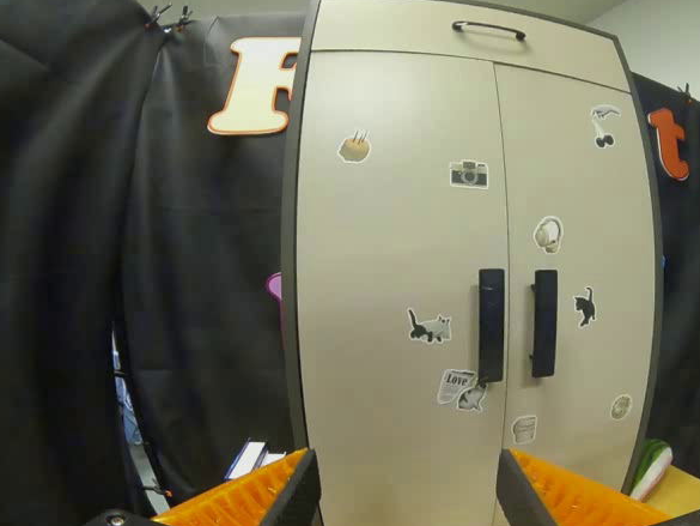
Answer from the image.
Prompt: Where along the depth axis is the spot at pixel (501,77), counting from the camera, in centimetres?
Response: 43.5 centimetres.

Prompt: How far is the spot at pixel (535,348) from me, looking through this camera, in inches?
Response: 15.5 inches.

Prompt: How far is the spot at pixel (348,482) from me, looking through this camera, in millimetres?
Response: 411 millimetres.

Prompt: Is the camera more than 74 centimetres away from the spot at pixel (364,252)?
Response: No.

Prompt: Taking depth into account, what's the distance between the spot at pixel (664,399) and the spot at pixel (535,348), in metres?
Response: 0.913 metres.

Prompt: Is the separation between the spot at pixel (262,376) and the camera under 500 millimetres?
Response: No.

